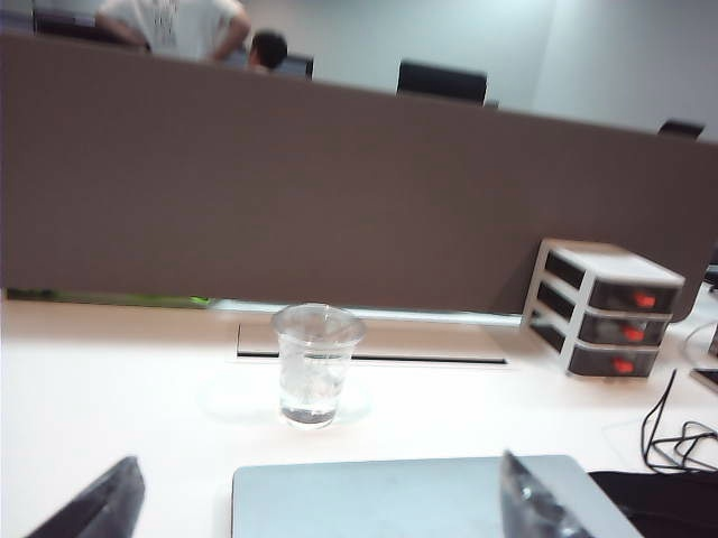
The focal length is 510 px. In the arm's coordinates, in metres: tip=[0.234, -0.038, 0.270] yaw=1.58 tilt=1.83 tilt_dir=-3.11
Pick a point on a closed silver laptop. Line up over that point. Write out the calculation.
Closed silver laptop: pixel (416, 498)
Where the gripper would land: below the image
Error right in the image ≈ 0.074 m
Error up in the image ≈ 0.275 m
Image right, in the arm's axes = (cos(yaw), sin(yaw)) = (cos(1.58), sin(1.58)) = (-0.009, 1.000)
Image up, in the arm's axes = (-sin(yaw), cos(yaw)) = (-1.000, -0.009)
Move = error right × image right + error up × image up = 0.074 × (-0.009, 1.000) + 0.275 × (-1.000, -0.009) = (-0.276, 0.072) m
New position = tip + move = (0.234, -0.038) + (-0.276, 0.072) = (-0.042, 0.034) m
Length of the move = √((-0.276)² + 0.072²) = 0.285 m
Lined up to begin with (within 0.02 m)? 0.285 ≥ 0.02, so no
